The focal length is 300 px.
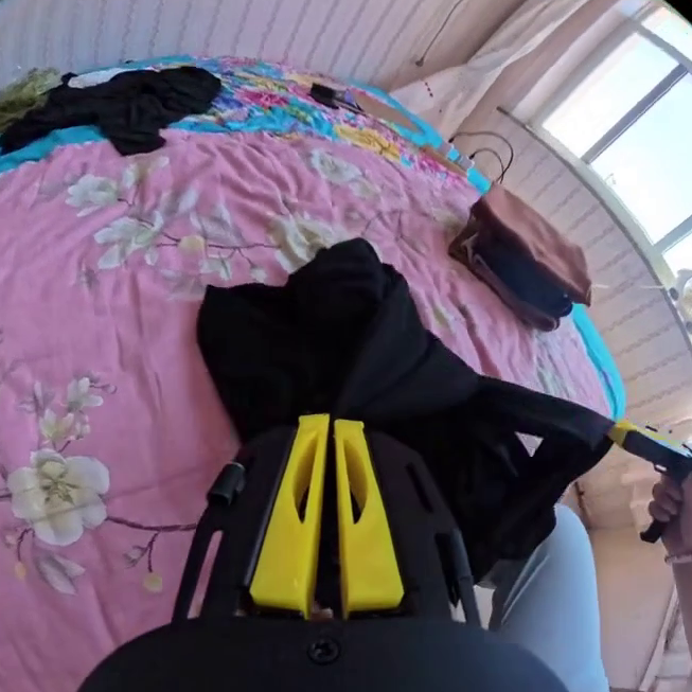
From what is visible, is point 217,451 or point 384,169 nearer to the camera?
point 217,451

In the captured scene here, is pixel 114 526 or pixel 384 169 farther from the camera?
pixel 384 169

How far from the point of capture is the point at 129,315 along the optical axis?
0.27 m

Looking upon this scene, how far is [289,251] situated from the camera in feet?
1.35

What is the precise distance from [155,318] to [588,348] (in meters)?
1.08

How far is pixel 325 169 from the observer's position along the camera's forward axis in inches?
22.00

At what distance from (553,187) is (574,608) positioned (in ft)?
6.24

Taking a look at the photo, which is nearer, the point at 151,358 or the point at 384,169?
the point at 151,358

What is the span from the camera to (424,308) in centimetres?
45.4

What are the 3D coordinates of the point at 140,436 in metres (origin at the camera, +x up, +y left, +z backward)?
(-0.069, 0.178, -0.212)

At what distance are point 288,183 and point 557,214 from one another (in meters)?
1.63

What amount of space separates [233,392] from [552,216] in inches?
74.32

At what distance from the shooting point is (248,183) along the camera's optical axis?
0.45 m

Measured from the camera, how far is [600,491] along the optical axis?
1179 millimetres

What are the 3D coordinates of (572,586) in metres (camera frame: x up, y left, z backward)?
(-0.339, -0.363, -0.275)

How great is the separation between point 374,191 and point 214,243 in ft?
1.18

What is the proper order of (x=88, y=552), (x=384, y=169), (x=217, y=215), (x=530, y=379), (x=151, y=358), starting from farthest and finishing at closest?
(x=384, y=169), (x=530, y=379), (x=217, y=215), (x=151, y=358), (x=88, y=552)

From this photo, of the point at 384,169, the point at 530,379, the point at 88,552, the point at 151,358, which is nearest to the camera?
the point at 88,552

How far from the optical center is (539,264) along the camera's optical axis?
0.54 meters

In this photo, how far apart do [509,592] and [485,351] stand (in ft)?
1.31

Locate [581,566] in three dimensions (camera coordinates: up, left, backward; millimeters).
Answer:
(-323, -393, -300)

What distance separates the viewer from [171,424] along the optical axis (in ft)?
0.75

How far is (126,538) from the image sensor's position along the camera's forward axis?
0.536ft
